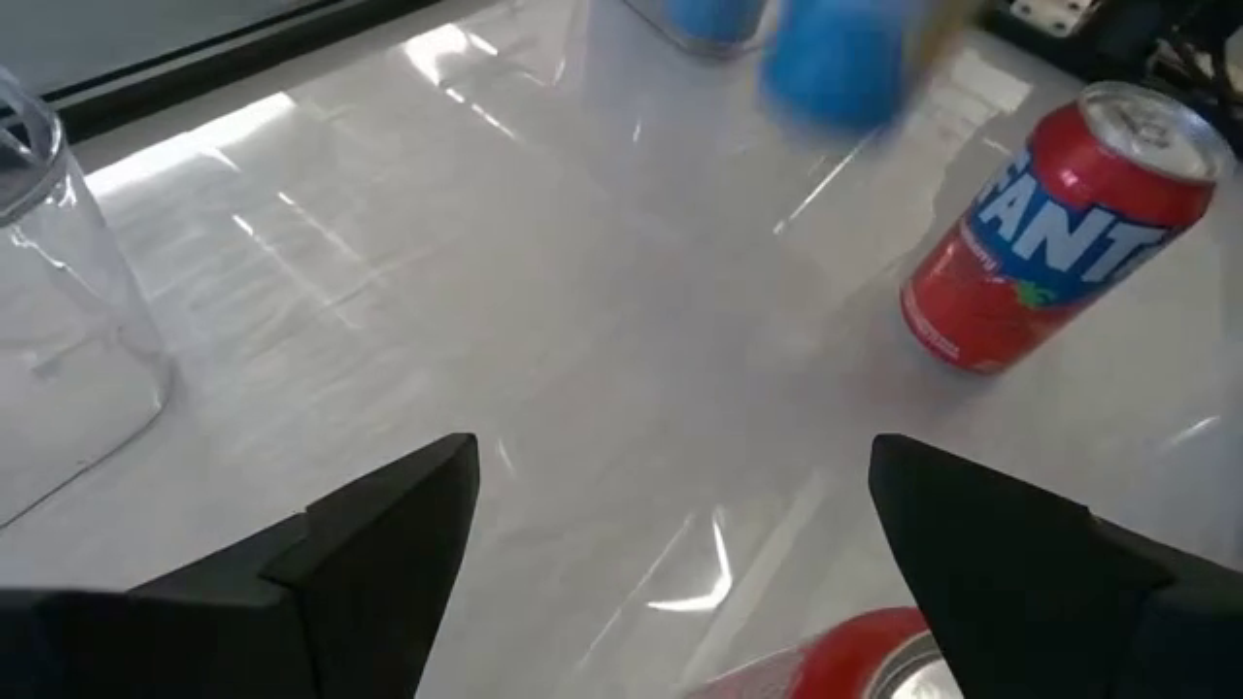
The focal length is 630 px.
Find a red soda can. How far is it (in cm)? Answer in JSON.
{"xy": [1108, 185], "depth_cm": 21.6}
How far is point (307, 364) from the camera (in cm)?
24.5
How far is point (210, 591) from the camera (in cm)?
5.6
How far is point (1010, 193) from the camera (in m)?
0.244
